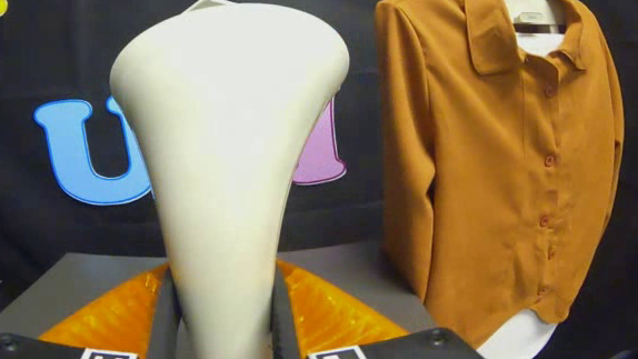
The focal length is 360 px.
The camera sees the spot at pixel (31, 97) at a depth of 67 centimetres.
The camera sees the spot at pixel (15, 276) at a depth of 80 centimetres.
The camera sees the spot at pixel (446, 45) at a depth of 38 centimetres.
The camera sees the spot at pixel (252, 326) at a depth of 12 centimetres.
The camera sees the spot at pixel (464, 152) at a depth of 40 centimetres.
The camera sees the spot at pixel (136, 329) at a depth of 9 centimetres.
